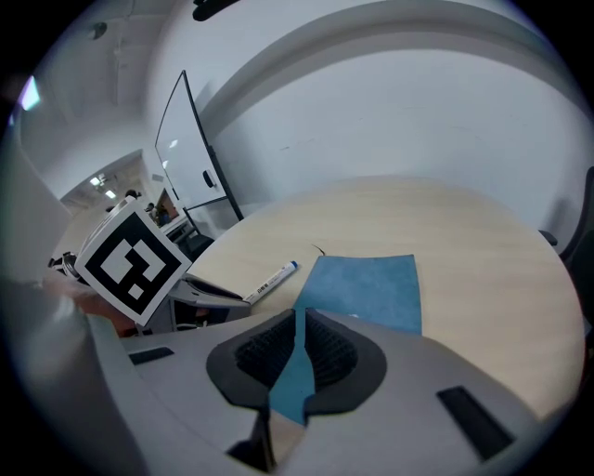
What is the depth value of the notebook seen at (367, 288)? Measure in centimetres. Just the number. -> 16.1
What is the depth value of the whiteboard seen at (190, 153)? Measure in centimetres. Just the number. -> 75.8
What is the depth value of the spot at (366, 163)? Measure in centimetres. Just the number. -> 61.3
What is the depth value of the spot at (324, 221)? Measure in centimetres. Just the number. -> 36.3
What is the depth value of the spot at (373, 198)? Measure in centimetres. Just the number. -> 40.4
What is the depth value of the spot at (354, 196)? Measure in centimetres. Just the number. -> 45.8
